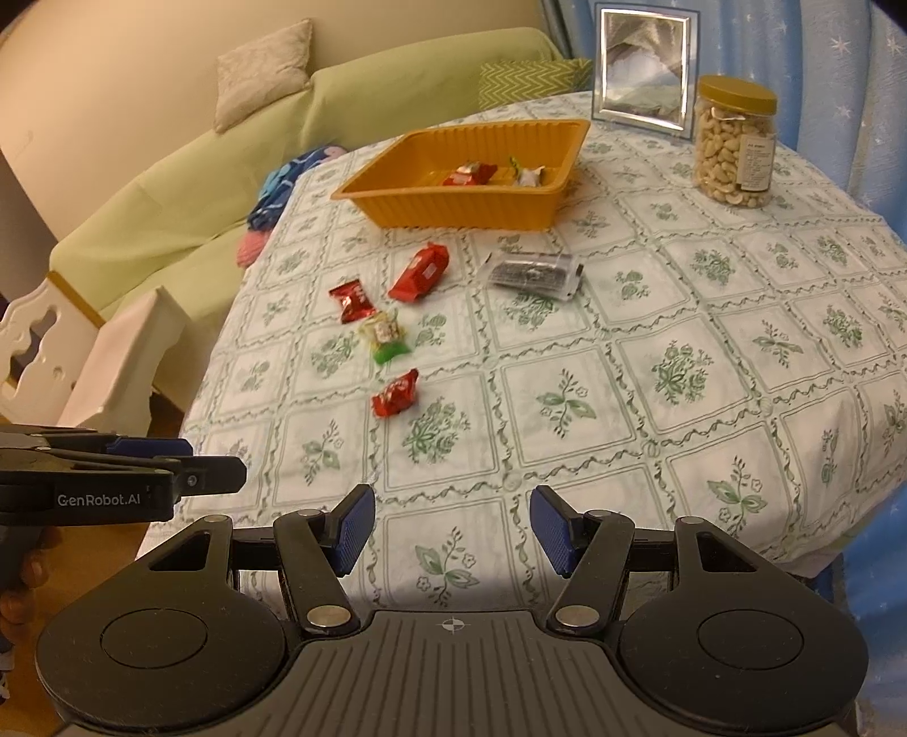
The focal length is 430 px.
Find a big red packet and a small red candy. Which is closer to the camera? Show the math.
Big red packet: at (419, 271), depth ≈ 37.1 cm
Small red candy: at (395, 392), depth ≈ 29.7 cm
Depths: 29.7 < 37.1
Answer: small red candy
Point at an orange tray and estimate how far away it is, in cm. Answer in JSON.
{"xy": [453, 209], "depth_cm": 41.8}
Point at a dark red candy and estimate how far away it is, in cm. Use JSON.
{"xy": [352, 300], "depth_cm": 38.6}
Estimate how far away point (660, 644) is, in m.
0.047
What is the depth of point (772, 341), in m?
0.251
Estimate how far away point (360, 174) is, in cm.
47.4
